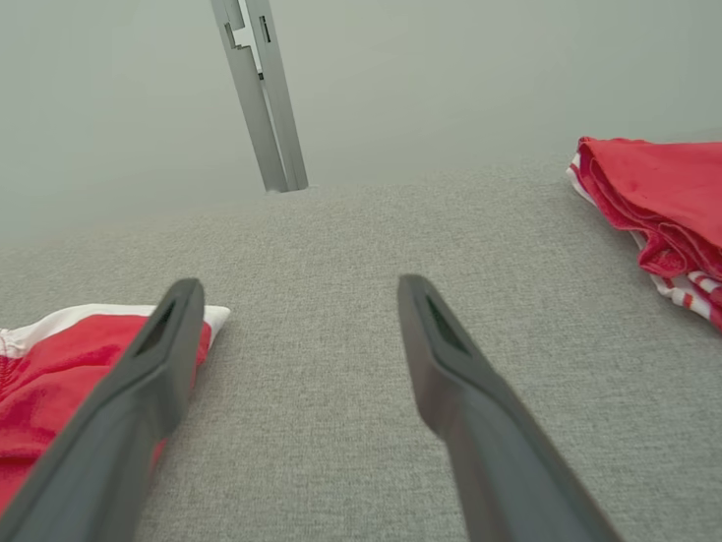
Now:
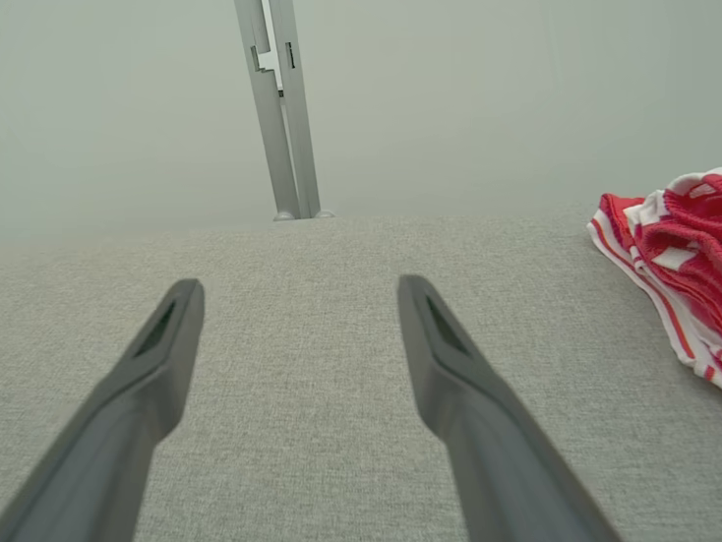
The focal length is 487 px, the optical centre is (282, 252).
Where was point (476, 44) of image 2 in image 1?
[451, 4]
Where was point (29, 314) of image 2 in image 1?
[20, 303]
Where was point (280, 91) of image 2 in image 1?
[259, 68]
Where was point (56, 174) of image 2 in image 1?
[42, 170]
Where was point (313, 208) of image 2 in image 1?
[301, 183]
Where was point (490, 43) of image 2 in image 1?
[465, 2]
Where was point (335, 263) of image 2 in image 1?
[319, 228]
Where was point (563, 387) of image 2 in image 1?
[545, 326]
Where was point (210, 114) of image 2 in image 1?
[190, 96]
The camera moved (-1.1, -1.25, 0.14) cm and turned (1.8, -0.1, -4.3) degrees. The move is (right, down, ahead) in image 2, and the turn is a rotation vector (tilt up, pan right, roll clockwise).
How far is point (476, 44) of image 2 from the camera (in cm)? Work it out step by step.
In image 1: (451, 4)
Lens distortion: small
Without the rotation = (451, 4) rotated by (-1.8, 0.1, 4.3) degrees = (467, 36)
Shift in x = 467 - 476 = -9 px, too small to triangulate
Depth by eye: about 63.7 cm
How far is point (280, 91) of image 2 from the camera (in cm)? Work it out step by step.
In image 1: (259, 68)
Lens distortion: small
Without the rotation = (259, 68) rotated by (-1.8, 0.1, 4.3) degrees = (273, 84)
Shift in x = 273 - 280 = -7 px, too small to triangulate
Depth by eye: about 72.7 cm
